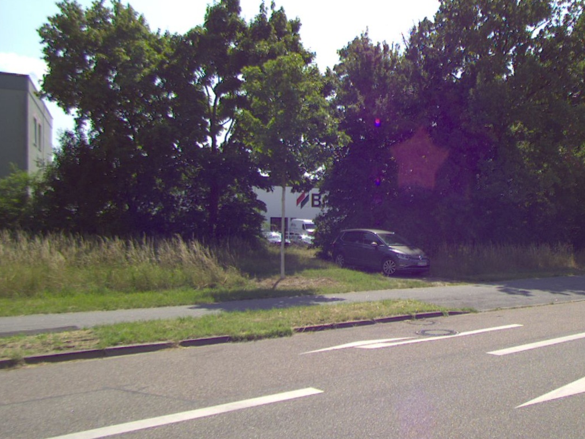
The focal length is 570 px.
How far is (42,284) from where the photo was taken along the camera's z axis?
523 inches

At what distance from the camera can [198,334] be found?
913 centimetres

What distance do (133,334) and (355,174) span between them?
69.1 feet

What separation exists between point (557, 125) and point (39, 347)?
32.5m

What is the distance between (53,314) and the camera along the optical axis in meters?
11.1

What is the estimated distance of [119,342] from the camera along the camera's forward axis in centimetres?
850

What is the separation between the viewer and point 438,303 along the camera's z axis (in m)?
13.3

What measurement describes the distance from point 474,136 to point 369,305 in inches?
682

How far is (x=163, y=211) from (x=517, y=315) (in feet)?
69.4

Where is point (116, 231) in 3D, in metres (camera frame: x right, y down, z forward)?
(-7.92, 0.55, 27.53)

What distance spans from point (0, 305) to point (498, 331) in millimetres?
9312

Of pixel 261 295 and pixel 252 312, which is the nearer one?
pixel 252 312

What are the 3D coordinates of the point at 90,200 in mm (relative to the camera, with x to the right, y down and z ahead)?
(-8928, -784, 27313)

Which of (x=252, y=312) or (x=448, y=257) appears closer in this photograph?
(x=252, y=312)

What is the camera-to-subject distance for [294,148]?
17.0 meters

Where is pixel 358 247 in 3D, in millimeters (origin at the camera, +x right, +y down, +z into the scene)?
(2516, 1024, 21476)

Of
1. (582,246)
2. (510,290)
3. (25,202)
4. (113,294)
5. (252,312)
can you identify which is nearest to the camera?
(252,312)

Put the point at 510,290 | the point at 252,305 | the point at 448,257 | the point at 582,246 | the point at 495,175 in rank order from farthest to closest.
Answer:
the point at 582,246
the point at 495,175
the point at 448,257
the point at 510,290
the point at 252,305

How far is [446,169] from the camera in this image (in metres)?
25.4

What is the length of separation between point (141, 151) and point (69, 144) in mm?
3136

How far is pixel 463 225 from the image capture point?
996 inches

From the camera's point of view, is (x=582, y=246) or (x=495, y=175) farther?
(x=582, y=246)

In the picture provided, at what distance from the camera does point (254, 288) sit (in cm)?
1520
